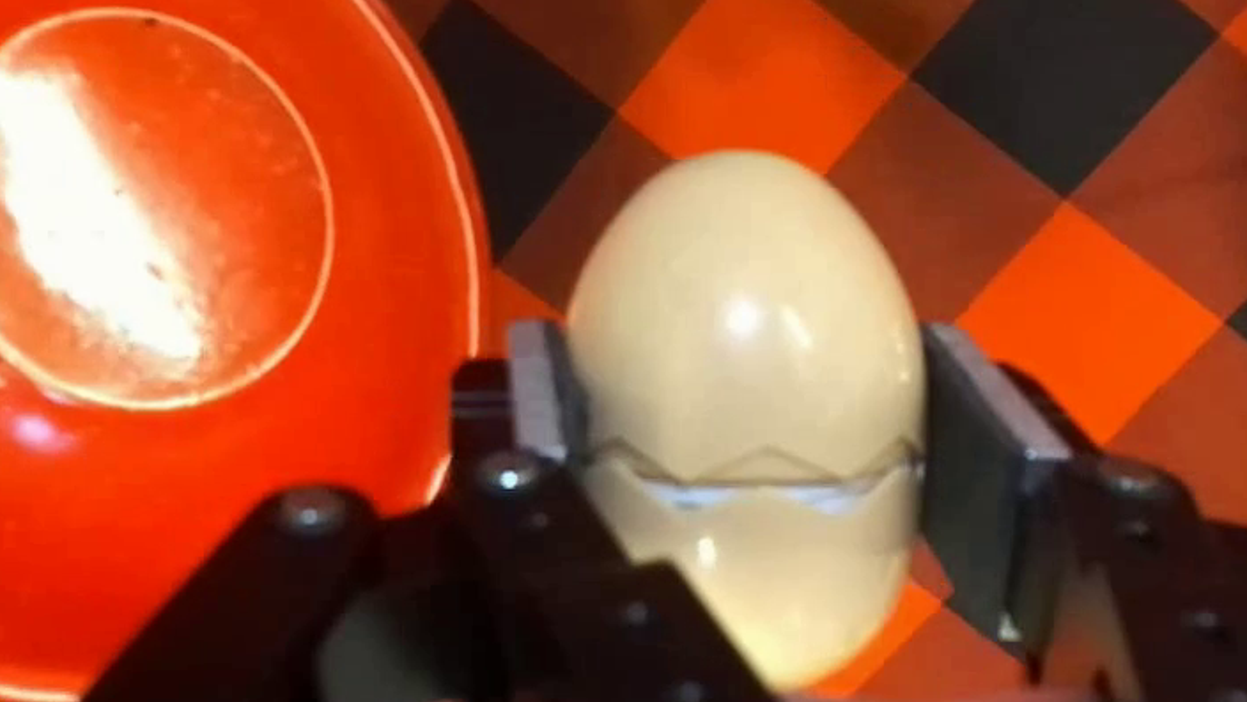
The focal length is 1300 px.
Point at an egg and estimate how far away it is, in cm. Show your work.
Position in the image: (748, 378)
Edge pixels: (591, 443), (921, 400)
Apparent span = √((921 - 591)² + (443 - 400)²) = 333 px
True span ≈ 3.9 cm
Depth = focal length × true span / apparent span = 1300 × 3.9 / 333 = 15.2 cm
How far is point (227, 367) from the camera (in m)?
0.28
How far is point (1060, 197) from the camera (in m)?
0.26
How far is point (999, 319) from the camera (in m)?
0.26
